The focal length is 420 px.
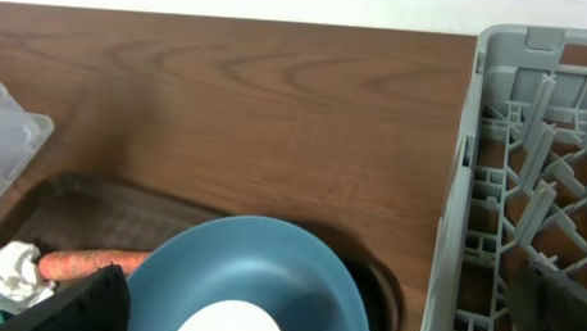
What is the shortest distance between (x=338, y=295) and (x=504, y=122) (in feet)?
0.76

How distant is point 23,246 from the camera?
41.0 centimetres

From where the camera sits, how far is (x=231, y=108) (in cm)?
50.2

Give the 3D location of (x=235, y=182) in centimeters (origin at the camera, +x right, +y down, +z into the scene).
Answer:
(-6.0, 1.7, 43.5)

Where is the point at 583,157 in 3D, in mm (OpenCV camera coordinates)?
(261, -7, 359)

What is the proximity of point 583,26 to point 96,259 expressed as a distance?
1.819ft

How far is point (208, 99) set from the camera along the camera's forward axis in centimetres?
52.0

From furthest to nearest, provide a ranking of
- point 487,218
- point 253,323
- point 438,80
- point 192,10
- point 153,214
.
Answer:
point 192,10, point 438,80, point 153,214, point 487,218, point 253,323

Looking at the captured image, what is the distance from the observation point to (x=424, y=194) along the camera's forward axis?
1.260 feet

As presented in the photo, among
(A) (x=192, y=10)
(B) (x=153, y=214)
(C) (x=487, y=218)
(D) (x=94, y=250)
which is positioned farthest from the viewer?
(A) (x=192, y=10)

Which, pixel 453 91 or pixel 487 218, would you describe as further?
pixel 453 91

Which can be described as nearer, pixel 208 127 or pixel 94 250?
pixel 94 250

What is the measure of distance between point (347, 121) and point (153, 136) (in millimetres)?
231

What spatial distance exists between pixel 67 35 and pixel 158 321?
544 millimetres

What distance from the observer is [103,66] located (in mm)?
608

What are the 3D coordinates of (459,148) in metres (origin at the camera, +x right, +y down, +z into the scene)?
(0.124, -0.013, 0.303)

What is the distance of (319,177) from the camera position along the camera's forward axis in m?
0.42

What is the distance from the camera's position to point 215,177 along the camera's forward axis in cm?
44.5

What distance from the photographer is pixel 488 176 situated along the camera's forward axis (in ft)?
1.18

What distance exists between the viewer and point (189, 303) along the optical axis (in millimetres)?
353

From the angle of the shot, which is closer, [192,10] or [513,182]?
[513,182]

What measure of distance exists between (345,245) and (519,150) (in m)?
0.18

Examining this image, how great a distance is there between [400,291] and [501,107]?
210 millimetres
